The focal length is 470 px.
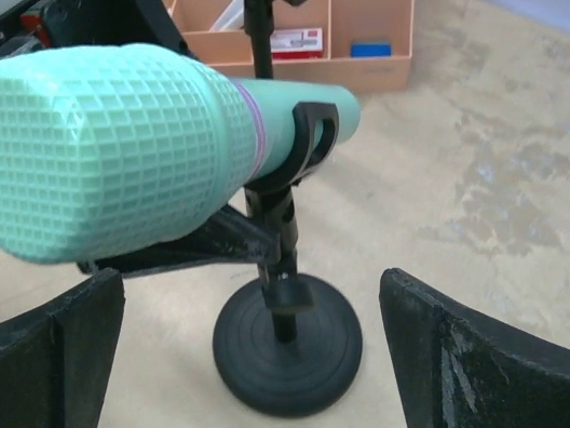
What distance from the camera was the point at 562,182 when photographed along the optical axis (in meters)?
0.435

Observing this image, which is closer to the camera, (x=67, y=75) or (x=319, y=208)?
(x=67, y=75)

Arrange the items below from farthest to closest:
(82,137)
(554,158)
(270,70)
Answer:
1. (554,158)
2. (270,70)
3. (82,137)

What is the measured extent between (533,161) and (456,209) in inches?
3.81

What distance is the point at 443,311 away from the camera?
10.6 centimetres

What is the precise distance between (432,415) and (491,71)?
1.651ft

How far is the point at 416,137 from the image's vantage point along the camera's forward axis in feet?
1.562

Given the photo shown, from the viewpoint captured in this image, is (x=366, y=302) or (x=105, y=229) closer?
(x=105, y=229)

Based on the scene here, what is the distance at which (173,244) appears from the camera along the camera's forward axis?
0.200 m

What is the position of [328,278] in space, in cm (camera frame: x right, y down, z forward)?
(3.5, 5.3, 38.9)

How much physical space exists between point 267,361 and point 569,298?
23.7 centimetres

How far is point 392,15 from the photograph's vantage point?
0.505m

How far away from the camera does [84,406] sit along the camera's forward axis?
110mm

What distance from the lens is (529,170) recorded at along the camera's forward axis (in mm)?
445

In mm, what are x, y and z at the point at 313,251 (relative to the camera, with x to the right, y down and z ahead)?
(24, 32, 405)

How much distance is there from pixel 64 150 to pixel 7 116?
0.044 ft

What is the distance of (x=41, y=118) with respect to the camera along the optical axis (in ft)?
0.248

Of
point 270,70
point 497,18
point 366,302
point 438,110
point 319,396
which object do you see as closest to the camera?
point 319,396

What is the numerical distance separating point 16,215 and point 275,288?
0.588ft

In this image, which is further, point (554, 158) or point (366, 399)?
point (554, 158)

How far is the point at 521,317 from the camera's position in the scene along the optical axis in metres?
0.363

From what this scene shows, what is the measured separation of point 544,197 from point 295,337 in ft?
0.848

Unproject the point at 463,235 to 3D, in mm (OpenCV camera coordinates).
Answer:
(152, 18, 408)
